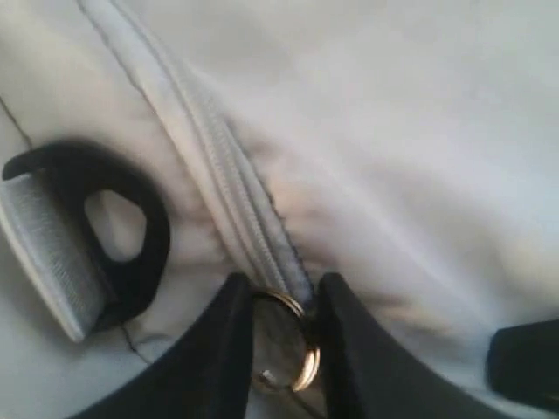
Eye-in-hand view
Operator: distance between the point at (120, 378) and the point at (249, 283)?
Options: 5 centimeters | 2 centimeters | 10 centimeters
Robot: 5 centimeters
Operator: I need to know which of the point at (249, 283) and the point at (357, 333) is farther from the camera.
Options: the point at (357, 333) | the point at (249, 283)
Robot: the point at (249, 283)
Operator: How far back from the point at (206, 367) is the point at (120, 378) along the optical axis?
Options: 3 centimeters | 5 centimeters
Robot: 5 centimeters
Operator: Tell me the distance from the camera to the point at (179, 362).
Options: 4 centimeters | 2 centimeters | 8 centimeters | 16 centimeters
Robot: 8 centimeters
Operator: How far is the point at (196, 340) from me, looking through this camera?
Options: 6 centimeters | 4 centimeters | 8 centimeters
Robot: 8 centimeters
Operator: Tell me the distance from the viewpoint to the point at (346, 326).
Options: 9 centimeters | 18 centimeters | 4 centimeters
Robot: 9 centimeters
